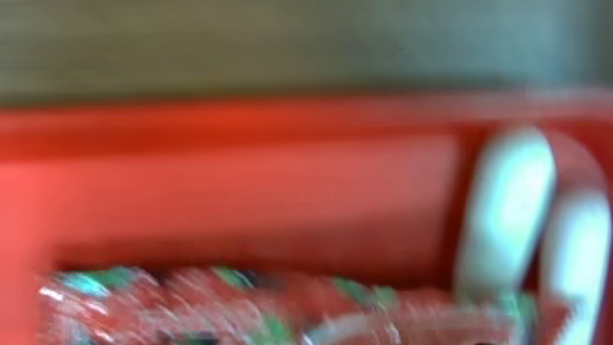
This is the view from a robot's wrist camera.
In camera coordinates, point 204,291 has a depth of 15.1 centimetres.
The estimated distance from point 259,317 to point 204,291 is 1.6 centimetres.
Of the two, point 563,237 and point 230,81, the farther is point 563,237.
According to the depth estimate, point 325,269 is 16.6 centimetres from the camera.
